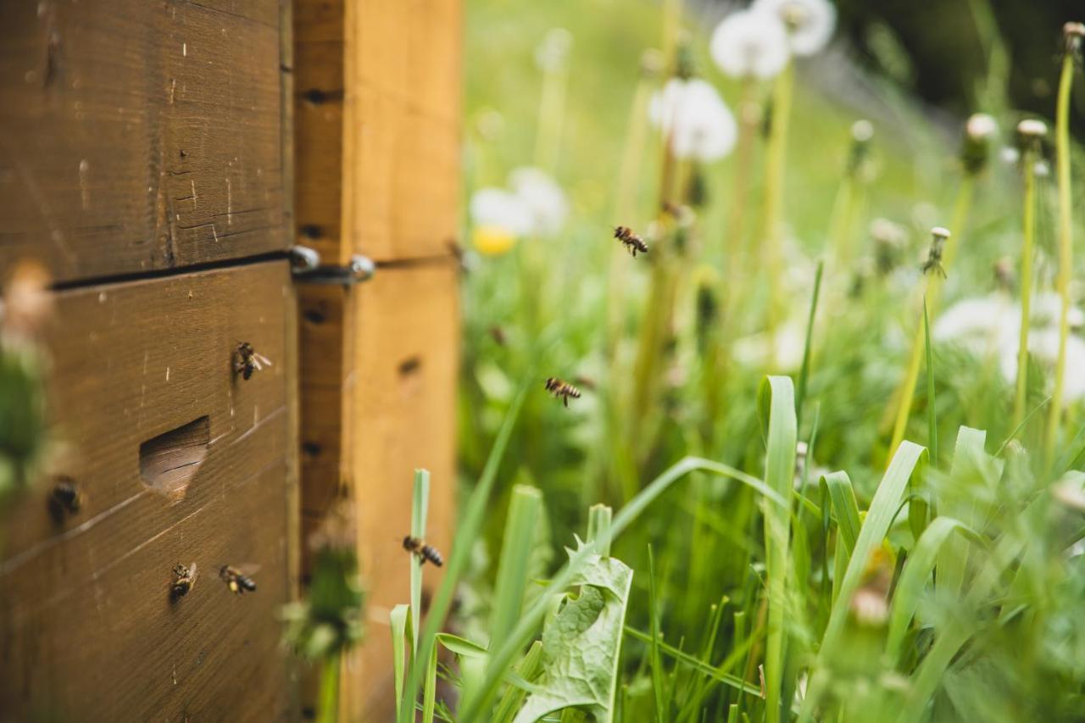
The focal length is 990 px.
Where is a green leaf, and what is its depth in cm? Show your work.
Location: (859, 561)
Edges: (801, 720), (909, 442)
Span in pixels = sqrt((909 - 801)**2 + (720 - 442)**2) = 298 px
Physical span ~ 9.4 cm
Depth = focal length * physical span / span in pixels = 990 * 9.4 / 298 = 31.2 cm
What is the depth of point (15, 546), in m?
0.256
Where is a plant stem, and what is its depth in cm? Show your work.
Location: (1064, 251)
Edges: (1047, 463), (1066, 55)
Span in pixels = sqrt((1066 - 1047)**2 + (463 - 55)**2) = 408 px
Physical span ~ 15.3 cm
Depth = focal length * physical span / span in pixels = 990 * 15.3 / 408 = 37.1 cm
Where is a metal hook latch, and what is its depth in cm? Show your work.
Location: (329, 274)
Edges: (290, 262), (375, 273)
Span in pixels = sqrt((375 - 290)**2 + (273 - 262)**2) = 86 px
Physical span ~ 3.5 cm
Depth = focal length * physical span / span in pixels = 990 * 3.5 / 86 = 40.3 cm
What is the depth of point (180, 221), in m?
0.311
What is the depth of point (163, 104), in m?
0.300
